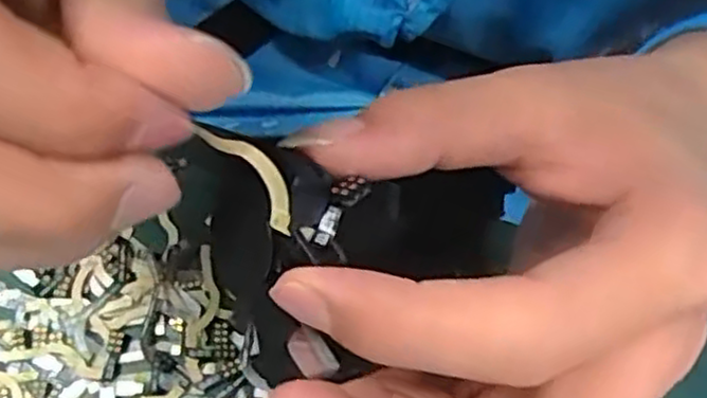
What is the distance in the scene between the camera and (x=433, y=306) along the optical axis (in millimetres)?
128

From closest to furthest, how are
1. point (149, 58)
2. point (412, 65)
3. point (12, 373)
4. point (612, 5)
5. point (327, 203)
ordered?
point (149, 58) < point (327, 203) < point (12, 373) < point (612, 5) < point (412, 65)

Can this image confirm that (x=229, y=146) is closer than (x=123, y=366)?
Yes

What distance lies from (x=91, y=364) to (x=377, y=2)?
0.611 feet

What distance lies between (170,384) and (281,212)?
142mm

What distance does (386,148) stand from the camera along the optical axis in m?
0.15

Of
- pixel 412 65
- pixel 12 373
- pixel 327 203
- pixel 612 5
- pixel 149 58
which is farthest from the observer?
pixel 412 65

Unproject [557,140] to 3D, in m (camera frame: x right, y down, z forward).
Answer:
(0.045, -0.013, 0.167)

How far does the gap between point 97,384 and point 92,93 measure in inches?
6.70

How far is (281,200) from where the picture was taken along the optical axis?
0.14 meters

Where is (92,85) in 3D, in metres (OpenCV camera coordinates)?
(-0.042, -0.018, 0.121)

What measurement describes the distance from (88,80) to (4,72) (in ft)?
0.04

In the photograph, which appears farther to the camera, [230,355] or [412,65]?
[412,65]

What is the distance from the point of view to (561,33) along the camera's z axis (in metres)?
0.33

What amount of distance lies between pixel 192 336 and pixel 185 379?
0.050ft

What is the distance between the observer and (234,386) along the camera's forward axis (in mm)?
263

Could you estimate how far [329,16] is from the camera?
1.142 ft

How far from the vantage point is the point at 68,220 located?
12.4 centimetres

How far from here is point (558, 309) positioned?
0.13 metres

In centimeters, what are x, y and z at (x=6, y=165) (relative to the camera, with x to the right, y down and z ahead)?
(-5.5, -0.5, 11.9)

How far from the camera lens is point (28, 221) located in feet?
0.40

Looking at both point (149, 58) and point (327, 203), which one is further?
point (327, 203)

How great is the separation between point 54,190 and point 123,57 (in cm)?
2.4
